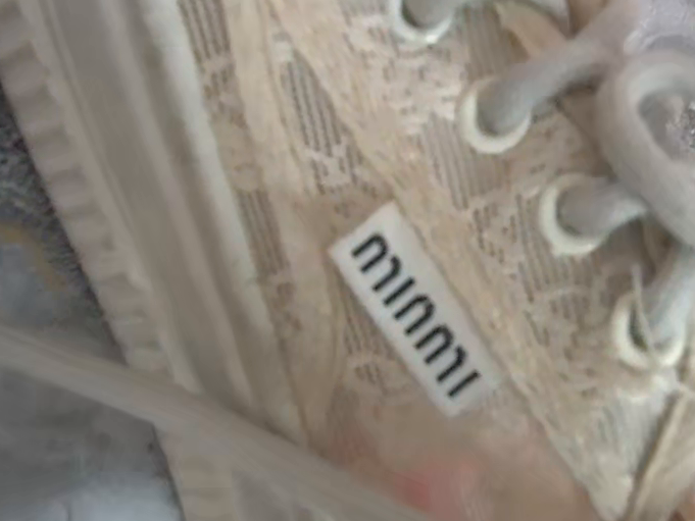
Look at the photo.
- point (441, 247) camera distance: 9.2 cm.
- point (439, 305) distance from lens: 9.1 cm.
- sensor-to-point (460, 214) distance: 9.3 cm.
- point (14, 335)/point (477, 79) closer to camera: Point (477, 79).
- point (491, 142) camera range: 9.4 cm.
